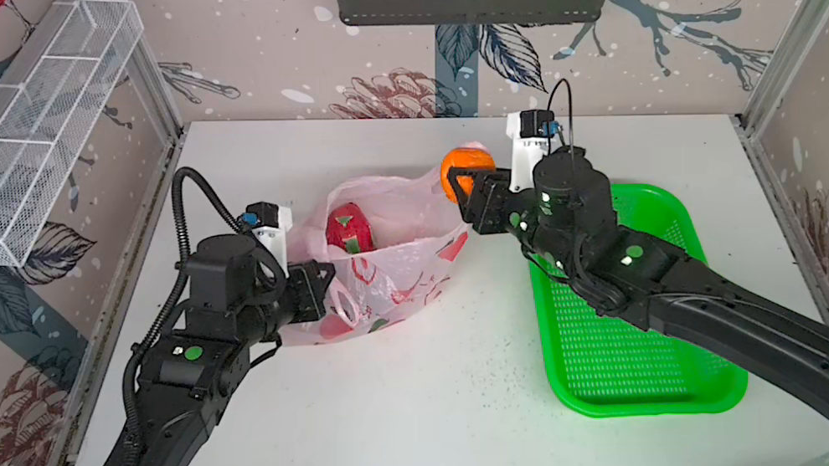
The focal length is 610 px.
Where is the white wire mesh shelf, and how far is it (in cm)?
(3, 198), 72.9 cm
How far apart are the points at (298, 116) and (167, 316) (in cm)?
74.3
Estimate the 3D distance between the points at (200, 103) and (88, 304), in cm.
44.7
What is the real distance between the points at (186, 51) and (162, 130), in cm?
19.6
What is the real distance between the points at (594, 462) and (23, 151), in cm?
85.6
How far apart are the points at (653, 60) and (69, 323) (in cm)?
112.8
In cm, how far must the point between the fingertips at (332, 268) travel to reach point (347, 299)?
4.6
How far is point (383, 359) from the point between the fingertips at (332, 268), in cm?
20.0
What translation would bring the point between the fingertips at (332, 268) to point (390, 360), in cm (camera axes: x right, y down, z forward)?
6.9, 15.6, 11.8
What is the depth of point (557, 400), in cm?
79.2
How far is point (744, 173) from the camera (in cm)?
117.3
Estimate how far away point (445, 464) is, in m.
0.82
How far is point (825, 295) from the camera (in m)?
1.05
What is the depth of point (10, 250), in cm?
64.7
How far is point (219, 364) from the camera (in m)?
0.56
